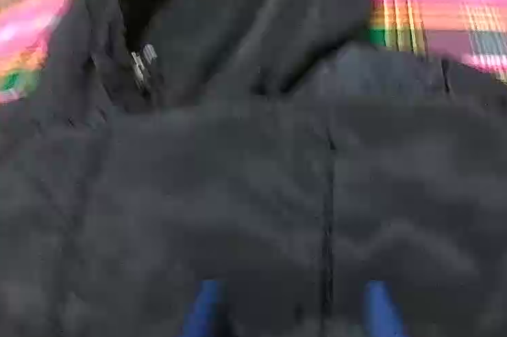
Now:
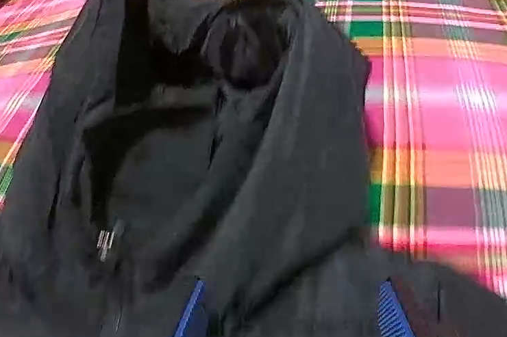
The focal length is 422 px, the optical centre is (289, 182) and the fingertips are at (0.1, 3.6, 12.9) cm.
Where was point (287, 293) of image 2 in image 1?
[306, 79]
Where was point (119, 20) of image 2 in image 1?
out of view
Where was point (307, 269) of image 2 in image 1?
[324, 56]
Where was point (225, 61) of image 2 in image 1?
out of view
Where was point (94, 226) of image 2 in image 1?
[130, 55]
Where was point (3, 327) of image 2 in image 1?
[34, 150]
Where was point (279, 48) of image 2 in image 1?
out of view
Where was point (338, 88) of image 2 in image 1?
out of view
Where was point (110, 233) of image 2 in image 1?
[144, 57]
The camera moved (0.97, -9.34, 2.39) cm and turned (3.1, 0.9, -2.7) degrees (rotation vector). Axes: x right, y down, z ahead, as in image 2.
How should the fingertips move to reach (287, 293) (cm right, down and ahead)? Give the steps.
Match in image 1: (306, 79)
Lens distortion: small
Without the rotation = (306, 79) rotated by (-3.1, -0.9, 2.7) degrees = (303, 104)
Disparity in y = 104 - 293 = -189 px
Pixels from centre = 104 - 182 = -78 px
Depth = (focal length * move down - pixels from centre * move ahead) / disparity = (422 * (-9.34) - (-78) * 2.39) / (-189) = (-3941.48 - (-186.42)) / (-189) = -3755.06 / (-189) = 19.9 cm
Right of the camera ~ -0.1 cm
Down from the camera ~ 5.4 cm
From the fingertips = (right, down, depth) - fingertips = (-0.1, 5.4, 19.9) - (0.1, 3.6, 12.9) = (-0.2, 1.8, 7.0) cm
Would closing now pinch that exact spot? no
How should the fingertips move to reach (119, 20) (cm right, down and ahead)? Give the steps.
Match in image 1: out of view, so can't triangulate
Depth ~ 27.2 cm
Right of the camera ~ -12.3 cm
Down from the camera ~ -11.7 cm
From the fingertips = (right, down, depth) - fingertips = (-12.3, -11.7, 27.2) - (0.1, 3.6, 12.9) = (-12.4, -15.3, 14.3) cm
Would closing now pinch that exact spot? no
